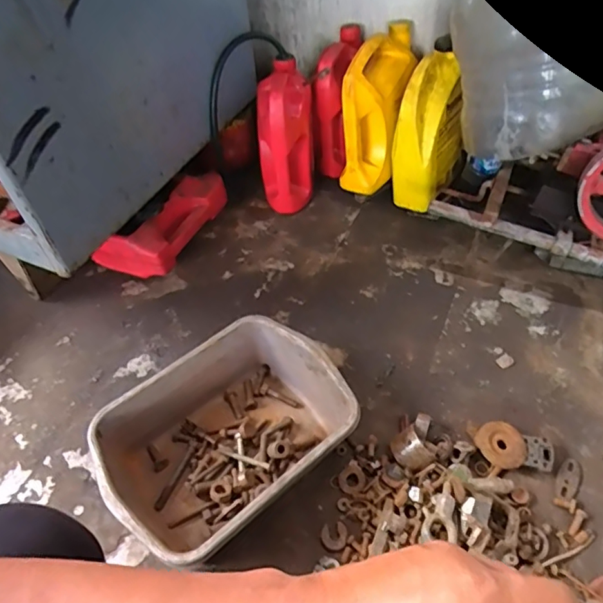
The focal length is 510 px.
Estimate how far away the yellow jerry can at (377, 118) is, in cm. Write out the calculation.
Endpoints: (392, 21), (351, 192)
True size ≈ 37.0 cm
Size in the image = √((392 − 351)² + (192 − 21)²) = 176 px
Depth = focal length × true size ÷ size in the image = 510 × 37.0 ÷ 176 = 107.2 cm
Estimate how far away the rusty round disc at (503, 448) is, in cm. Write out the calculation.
Endpoints: (482, 425), (522, 465)
True size ≈ 8.5 cm
Size in the image = √((522 − 482)² + (465 − 425)²) = 57 px
Depth = focal length × true size ÷ size in the image = 510 × 8.5 ÷ 57 = 76.1 cm
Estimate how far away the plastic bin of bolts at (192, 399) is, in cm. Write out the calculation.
Endpoints: (117, 519), (316, 342)
True size ≈ 40.4 cm
Size in the image = √((316 − 117)² + (519 − 342)²) = 266 px
Depth = focal length × true size ÷ size in the image = 510 × 40.4 ÷ 266 = 77.5 cm
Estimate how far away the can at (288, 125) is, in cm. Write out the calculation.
Endpoints: (281, 59), (288, 214)
True size ≈ 32.5 cm
Size in the image = √((288 − 281)² + (214 − 59)²) = 155 px
Depth = focal length × true size ÷ size in the image = 510 × 32.5 ÷ 155 = 106.9 cm
